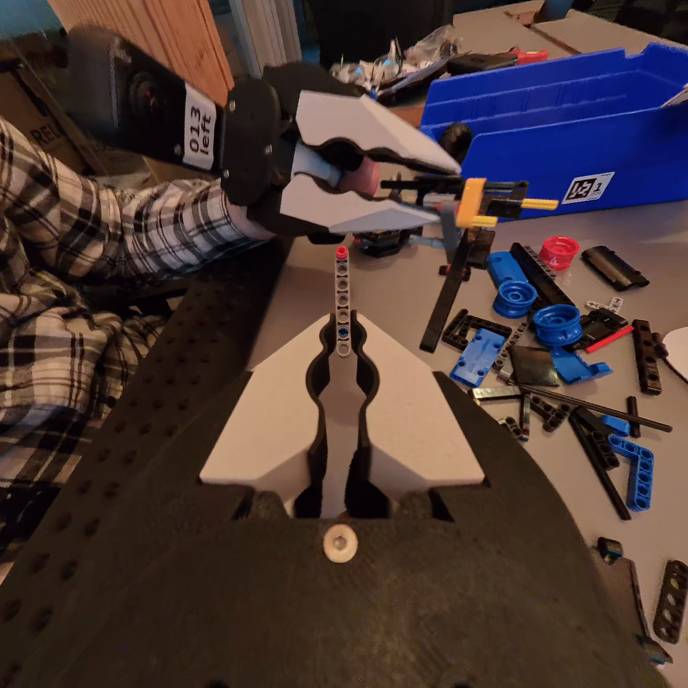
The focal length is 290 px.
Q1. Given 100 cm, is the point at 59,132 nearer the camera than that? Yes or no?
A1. No.

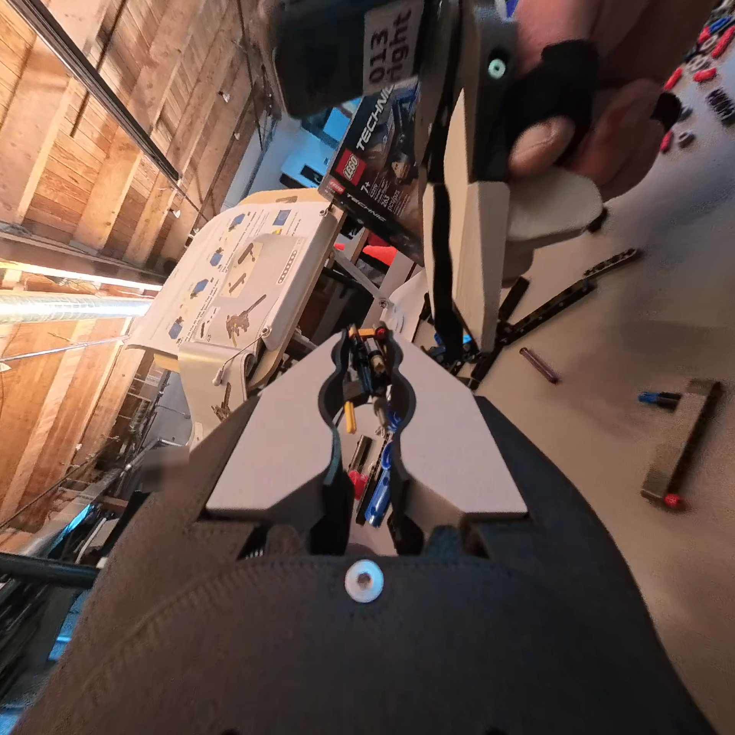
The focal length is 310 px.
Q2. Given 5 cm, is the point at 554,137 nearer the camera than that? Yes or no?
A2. No.

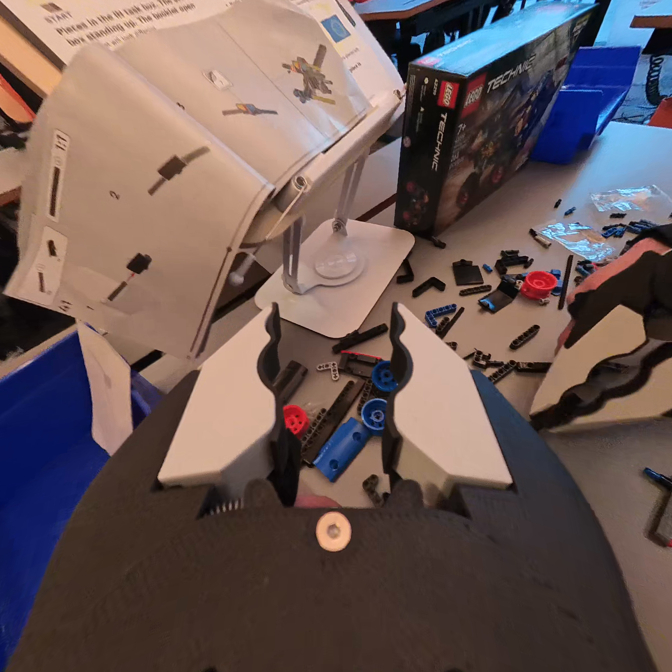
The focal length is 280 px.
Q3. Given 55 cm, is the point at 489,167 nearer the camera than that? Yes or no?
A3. Yes.

